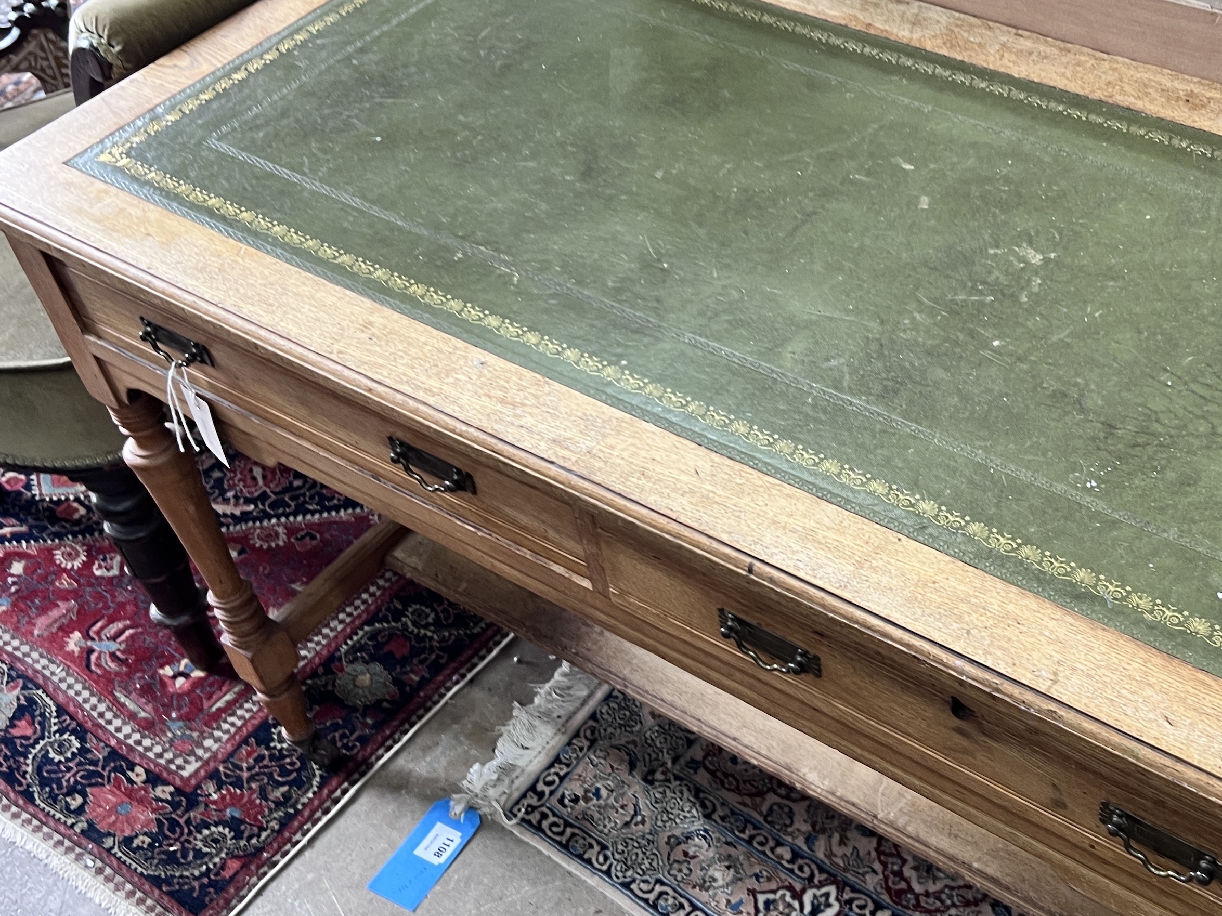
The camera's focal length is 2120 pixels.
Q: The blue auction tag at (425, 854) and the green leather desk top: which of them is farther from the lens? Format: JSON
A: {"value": "blue auction tag"}
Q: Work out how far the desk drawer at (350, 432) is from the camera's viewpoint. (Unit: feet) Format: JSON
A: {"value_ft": 5.3}
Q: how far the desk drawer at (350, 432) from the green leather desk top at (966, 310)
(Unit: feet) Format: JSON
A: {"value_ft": 1.6}
